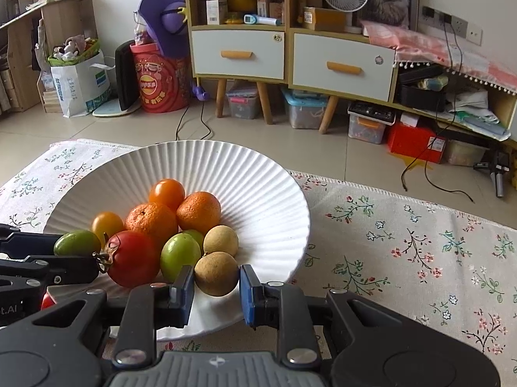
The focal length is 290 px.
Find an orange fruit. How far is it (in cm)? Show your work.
Pixel: (199, 210)
Endpoints: (178, 207), (220, 216)
Size in the image = sqrt((220 - 178)^2 + (216 - 207)^2) = 43 px
Actual size ≈ 3.4 cm
Depth = focal length * actual size / size in the image = 290 * 3.4 / 43 = 22.9 cm
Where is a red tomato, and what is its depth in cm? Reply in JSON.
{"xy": [135, 266], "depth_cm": 17.5}
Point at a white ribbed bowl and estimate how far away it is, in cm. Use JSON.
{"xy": [264, 204], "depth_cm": 23.3}
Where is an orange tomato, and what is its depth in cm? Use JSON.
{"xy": [167, 192], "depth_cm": 23.8}
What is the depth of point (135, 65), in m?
1.21
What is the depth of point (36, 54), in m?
1.26
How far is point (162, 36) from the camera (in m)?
1.06
